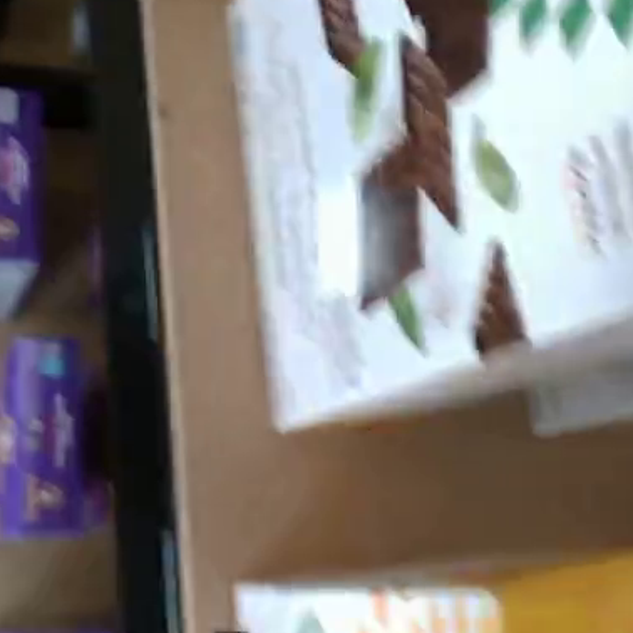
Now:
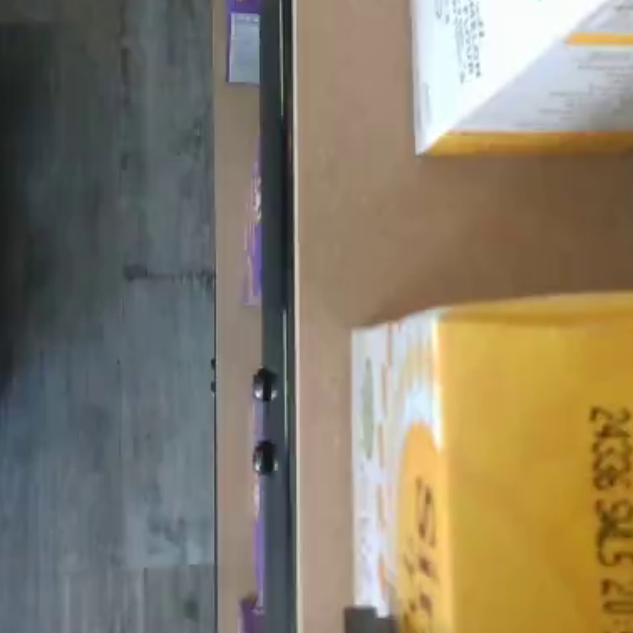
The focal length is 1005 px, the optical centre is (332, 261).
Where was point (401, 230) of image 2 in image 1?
[270, 497]
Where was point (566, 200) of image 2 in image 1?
[390, 459]
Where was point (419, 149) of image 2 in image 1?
[281, 430]
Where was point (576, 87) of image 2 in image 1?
[428, 396]
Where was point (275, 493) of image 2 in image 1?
out of view
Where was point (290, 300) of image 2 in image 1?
[179, 567]
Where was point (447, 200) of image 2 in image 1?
[303, 468]
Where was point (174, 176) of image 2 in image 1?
out of view
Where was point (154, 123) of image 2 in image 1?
out of view
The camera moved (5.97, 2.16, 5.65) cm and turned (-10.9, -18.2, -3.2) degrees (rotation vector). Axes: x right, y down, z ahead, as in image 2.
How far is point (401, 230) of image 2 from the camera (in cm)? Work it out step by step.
Same point in image 1: (270, 497)
Lens distortion: small
Without the rotation = (270, 497) rotated by (10.9, 18.2, 3.2) degrees = (585, 309)
Parallax in x = 585 - 401 = 184 px
Pixels from centre = 585 - 332 = 253 px
Depth = (focal length * move right - pixels from centre * move ahead) / parallax = (1005 * 5.97 - 253 * 5.65) / 184 = (5999.85 - 1429.45) / 184 = 4570.4 / 184 = 24.8 cm
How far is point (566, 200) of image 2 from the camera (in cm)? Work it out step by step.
Same point in image 1: (390, 459)
Lens distortion: small
Without the rotation = (390, 459) rotated by (10.9, 18.2, 3.2) degrees = (717, 283)
Parallax in x = 717 - 566 = 151 px
Pixels from centre = 717 - 332 = 385 px
Depth = (focal length * move right - pixels from centre * move ahead) / parallax = (1005 * 5.97 - 385 * 5.65) / 151 = (5999.85 - 2175.25) / 151 = 3824.6 / 151 = 25.3 cm
